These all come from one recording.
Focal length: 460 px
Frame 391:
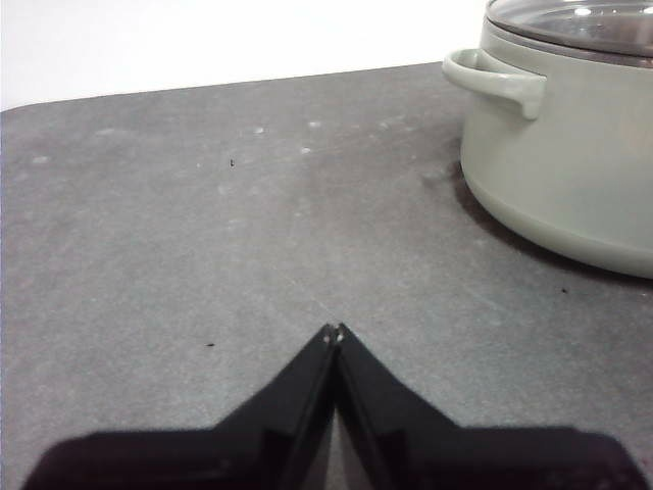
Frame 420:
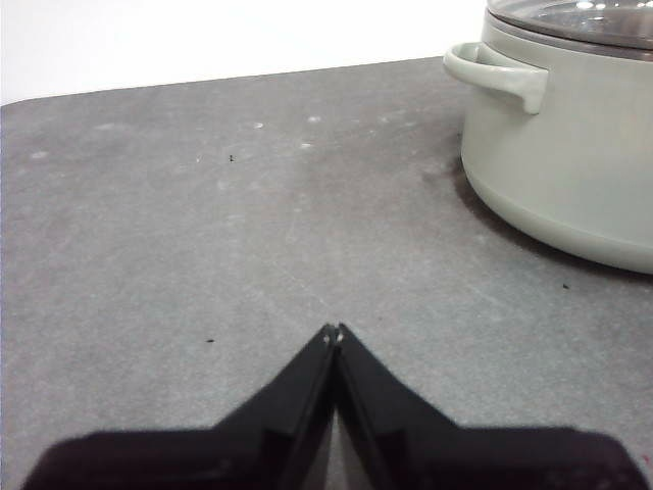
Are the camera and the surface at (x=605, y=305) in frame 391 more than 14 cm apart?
yes
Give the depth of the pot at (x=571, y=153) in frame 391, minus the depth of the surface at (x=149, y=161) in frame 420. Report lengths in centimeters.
-20.8 cm
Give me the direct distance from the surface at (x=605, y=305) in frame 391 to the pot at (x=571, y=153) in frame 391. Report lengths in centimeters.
9.5 cm
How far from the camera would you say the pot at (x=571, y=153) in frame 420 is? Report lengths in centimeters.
25.8 cm
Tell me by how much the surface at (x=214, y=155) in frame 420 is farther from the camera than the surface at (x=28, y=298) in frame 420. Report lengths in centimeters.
16.4 cm
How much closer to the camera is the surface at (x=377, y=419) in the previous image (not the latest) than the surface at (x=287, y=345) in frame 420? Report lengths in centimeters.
18.1 cm
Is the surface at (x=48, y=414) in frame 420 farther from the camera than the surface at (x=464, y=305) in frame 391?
no
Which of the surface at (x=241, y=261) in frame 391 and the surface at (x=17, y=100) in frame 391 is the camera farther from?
the surface at (x=17, y=100) in frame 391
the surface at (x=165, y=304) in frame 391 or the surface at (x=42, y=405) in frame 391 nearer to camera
the surface at (x=42, y=405) in frame 391
